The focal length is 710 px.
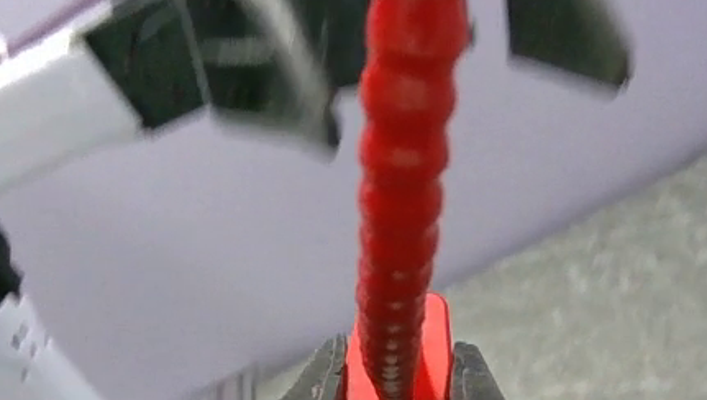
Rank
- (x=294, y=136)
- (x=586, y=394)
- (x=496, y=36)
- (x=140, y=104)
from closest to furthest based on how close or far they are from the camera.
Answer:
(x=294, y=136) → (x=140, y=104) → (x=586, y=394) → (x=496, y=36)

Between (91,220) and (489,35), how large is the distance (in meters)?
0.469

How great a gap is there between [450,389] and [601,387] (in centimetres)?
56.7

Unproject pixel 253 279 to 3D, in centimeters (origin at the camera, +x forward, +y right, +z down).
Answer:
(85.0, -11.6, 9.5)

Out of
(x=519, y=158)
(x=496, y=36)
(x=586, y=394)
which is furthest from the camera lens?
(x=519, y=158)

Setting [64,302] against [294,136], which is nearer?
[294,136]

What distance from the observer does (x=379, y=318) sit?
8.6 cm

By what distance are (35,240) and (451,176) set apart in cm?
46.0

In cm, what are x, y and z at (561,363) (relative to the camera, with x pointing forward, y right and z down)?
(66.6, 20.3, 15.8)

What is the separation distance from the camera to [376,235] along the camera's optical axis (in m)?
0.076

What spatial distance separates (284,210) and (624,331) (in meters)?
0.391

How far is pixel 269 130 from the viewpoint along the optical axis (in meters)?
0.230

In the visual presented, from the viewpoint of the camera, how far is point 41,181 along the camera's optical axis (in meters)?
0.774

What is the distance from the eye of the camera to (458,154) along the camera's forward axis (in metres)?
0.817

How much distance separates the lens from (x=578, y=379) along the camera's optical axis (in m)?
0.640

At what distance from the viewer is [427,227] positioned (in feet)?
0.243

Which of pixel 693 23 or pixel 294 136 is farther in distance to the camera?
pixel 693 23

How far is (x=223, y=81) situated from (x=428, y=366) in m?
0.149

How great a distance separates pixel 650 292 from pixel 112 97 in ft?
1.785

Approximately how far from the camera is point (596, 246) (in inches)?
30.99

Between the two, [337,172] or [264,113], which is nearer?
[264,113]

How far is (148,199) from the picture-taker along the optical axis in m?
0.795

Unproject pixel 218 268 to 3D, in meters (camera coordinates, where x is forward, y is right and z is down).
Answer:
(0.840, -0.153, 0.080)
